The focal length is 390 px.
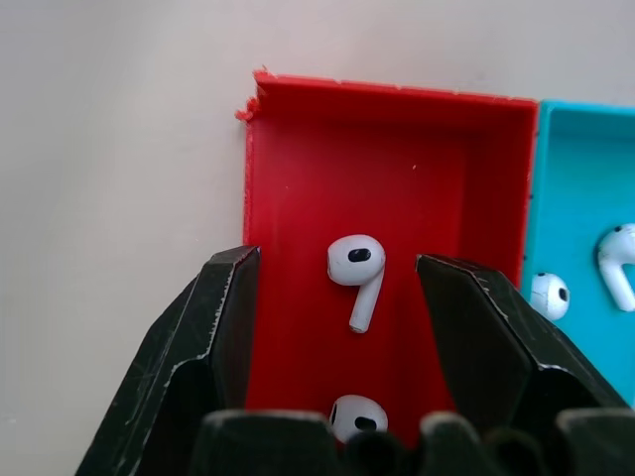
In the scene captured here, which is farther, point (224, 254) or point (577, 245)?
point (577, 245)

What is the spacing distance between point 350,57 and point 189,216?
70 millimetres

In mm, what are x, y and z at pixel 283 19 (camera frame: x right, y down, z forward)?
(-8, -67, 119)

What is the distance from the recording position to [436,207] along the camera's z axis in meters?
0.126

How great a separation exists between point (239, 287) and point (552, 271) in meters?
0.110

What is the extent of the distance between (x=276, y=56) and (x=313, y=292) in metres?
0.073

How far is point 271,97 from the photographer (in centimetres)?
10.6

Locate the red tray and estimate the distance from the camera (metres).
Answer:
[299,149], 0.121 metres

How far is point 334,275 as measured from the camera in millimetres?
115

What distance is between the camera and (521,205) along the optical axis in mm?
100

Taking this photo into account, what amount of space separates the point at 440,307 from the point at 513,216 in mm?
35

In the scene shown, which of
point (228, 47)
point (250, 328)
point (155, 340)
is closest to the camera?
point (155, 340)

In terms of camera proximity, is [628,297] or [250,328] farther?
[628,297]

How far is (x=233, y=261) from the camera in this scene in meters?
0.081

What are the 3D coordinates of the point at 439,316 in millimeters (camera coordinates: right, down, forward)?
(29, 18, 90)

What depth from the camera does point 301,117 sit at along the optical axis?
4.72 inches

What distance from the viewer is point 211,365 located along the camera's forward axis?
0.060m

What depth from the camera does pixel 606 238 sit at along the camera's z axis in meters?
0.132
